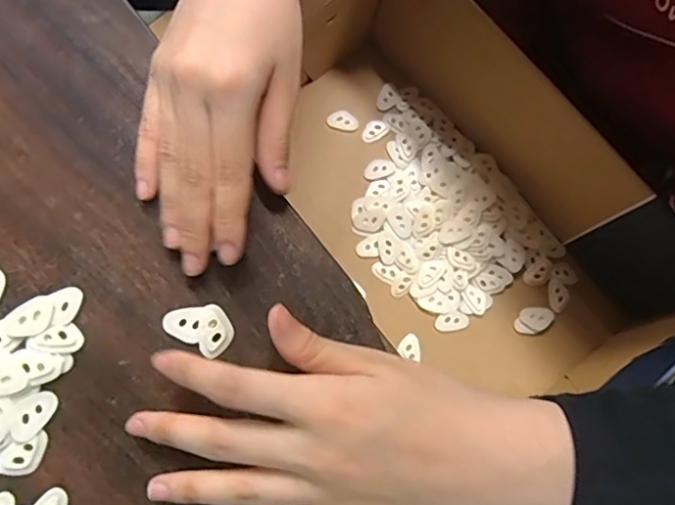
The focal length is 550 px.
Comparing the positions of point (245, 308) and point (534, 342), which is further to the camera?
point (534, 342)

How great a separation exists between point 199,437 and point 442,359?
230mm

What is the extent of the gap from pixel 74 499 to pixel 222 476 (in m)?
0.081

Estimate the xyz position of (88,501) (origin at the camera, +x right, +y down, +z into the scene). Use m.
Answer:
(-0.121, 0.121, 0.273)

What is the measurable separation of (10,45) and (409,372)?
280mm

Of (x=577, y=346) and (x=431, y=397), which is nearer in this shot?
(x=431, y=397)

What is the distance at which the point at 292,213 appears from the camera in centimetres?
29.2

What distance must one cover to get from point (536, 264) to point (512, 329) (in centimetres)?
5.6

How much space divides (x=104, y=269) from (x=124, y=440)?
8.7 centimetres

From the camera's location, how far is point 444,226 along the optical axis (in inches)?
17.32

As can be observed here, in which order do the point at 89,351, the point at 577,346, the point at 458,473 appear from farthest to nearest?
the point at 577,346, the point at 89,351, the point at 458,473

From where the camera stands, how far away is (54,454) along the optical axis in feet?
0.904

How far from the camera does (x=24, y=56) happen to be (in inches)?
12.09

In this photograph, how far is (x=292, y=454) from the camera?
24.2 centimetres

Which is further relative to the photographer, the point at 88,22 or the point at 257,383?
the point at 88,22

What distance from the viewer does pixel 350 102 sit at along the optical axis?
469mm

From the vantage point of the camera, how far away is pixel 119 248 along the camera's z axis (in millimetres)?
291

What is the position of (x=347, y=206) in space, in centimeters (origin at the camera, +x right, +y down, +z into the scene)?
(0.8, -3.8, 45.3)

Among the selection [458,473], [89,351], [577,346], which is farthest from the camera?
[577,346]

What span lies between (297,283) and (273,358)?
0.040m

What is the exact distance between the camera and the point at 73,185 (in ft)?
0.965

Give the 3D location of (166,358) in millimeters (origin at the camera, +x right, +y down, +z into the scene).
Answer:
(-78, 48, 255)

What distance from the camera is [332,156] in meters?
0.462
